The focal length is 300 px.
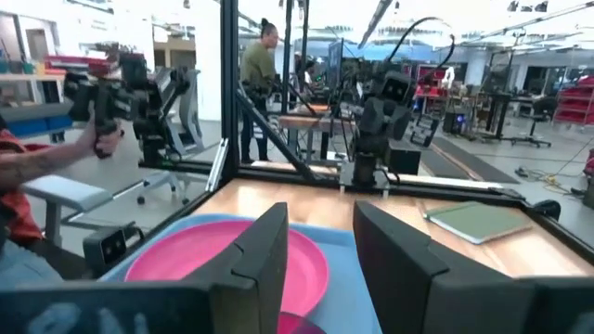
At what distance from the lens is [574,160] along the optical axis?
4.29m

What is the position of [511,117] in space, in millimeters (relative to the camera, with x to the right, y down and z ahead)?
(4008, -947, 5544)

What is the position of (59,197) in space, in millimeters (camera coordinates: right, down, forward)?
(-504, 62, 631)

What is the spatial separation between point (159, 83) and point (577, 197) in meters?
4.26

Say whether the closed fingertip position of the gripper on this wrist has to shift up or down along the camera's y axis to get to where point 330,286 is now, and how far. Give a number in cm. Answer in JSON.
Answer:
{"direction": "down", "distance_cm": 13.9}

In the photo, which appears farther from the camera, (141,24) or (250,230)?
(141,24)

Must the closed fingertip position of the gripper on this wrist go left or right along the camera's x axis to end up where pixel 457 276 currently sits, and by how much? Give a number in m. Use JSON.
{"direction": "right", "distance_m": 0.022}

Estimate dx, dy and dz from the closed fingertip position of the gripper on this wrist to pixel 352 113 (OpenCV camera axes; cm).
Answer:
(9.8, -12.6, 48.2)

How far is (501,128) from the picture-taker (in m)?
5.16

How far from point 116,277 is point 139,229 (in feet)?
0.43

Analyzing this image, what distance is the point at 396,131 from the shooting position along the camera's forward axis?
537mm

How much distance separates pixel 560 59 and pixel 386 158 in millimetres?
5975

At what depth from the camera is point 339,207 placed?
691 millimetres

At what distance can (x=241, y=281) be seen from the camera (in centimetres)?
5.5

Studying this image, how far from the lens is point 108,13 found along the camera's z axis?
4.54m

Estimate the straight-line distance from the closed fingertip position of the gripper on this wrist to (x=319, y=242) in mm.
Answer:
420

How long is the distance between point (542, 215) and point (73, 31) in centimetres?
563.6

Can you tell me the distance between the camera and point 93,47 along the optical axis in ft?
14.82

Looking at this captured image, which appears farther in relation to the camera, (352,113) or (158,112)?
(158,112)

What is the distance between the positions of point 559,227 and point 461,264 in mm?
716

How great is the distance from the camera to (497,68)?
508.6 centimetres

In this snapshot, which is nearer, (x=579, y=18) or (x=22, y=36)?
(x=22, y=36)

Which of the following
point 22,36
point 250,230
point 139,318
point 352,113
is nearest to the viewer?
point 139,318

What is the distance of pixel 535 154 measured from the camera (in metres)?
4.58

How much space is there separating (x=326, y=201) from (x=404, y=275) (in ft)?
2.14

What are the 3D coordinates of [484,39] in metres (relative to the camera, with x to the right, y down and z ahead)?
(3.175, -2.185, 5.043)

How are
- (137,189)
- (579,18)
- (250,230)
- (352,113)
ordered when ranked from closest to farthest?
(250,230)
(352,113)
(137,189)
(579,18)
